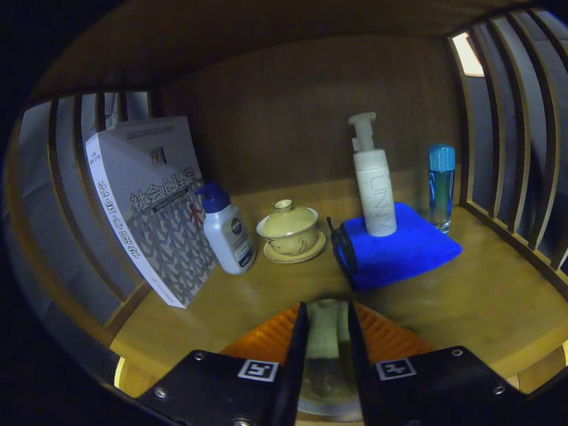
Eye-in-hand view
Between the white lotion bottle at pixel (x=226, y=228) and the spot at (x=326, y=141), the distance is 0.20m.
Depth-wise, of the white pump bottle at pixel (x=375, y=184) and the wood back panel at pixel (x=305, y=119), the nearer is the white pump bottle.
Measured from the camera, the closer of the spot at (x=411, y=261) and the white lotion bottle at pixel (x=226, y=228) is the spot at (x=411, y=261).
From the lens, the saucer at pixel (x=306, y=255) is about 0.27m away.
Along the camera's viewing axis, the spot at (x=135, y=170) is 0.20m out.
The distance from the saucer at pixel (x=306, y=255) to the white pump bottle at pixel (x=375, y=184) is 0.13m.
The distance from the camera to the countertop at pixel (x=484, y=298) is 0.13m.
